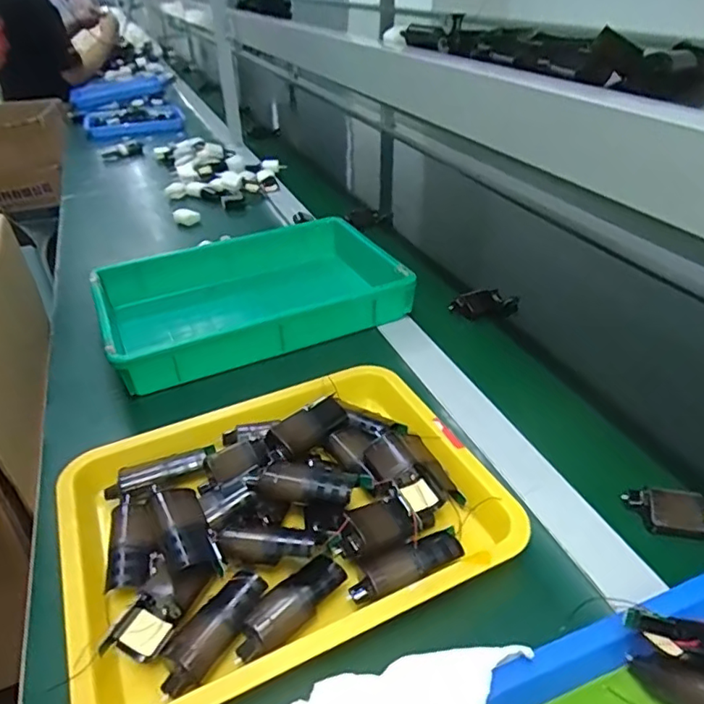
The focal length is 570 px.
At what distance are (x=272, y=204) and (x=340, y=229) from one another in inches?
14.28

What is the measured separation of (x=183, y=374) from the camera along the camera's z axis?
637mm

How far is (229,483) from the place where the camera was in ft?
1.600

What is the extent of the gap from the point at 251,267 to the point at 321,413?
39.9 cm

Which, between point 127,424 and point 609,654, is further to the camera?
point 127,424

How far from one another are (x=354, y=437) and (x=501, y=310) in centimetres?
35.9

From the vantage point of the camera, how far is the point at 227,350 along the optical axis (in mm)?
646

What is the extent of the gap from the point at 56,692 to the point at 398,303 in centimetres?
51.5

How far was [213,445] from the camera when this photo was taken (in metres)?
0.536

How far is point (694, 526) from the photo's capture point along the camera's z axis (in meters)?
0.459

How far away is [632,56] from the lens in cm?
49.6

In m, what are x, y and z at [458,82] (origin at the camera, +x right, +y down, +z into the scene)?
(0.246, -0.624, 1.308)

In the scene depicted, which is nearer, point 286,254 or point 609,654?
point 609,654

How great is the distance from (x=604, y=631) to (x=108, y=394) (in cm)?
54.1

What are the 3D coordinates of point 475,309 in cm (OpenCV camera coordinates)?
(17.4, -6.0, 79.6)

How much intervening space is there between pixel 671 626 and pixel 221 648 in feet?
0.937

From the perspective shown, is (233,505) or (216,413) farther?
(216,413)

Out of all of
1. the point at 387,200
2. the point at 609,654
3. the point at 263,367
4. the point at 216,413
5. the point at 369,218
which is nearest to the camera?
the point at 609,654

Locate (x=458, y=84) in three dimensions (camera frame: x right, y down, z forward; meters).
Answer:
(0.250, -0.626, 1.321)

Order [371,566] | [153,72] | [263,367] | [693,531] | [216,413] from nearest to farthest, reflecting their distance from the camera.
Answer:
1. [371,566]
2. [693,531]
3. [216,413]
4. [263,367]
5. [153,72]

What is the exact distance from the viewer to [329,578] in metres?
0.411

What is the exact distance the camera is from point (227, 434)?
0.545 m

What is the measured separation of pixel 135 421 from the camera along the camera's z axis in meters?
0.644
